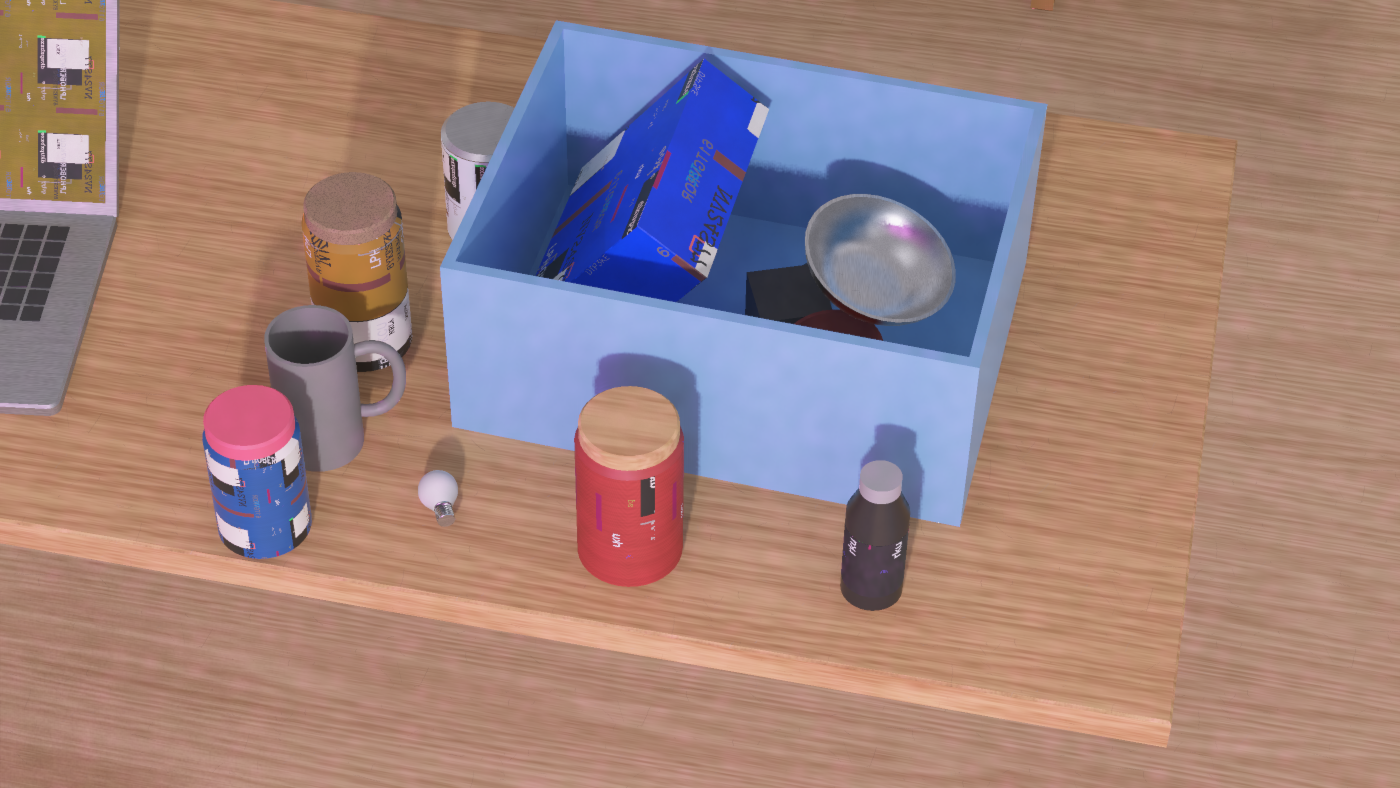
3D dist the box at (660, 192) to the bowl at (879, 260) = 0.21 m
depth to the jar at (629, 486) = 1.91 m
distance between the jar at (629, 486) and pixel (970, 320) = 0.41 m
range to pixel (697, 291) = 2.21 m
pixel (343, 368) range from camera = 2.01 m
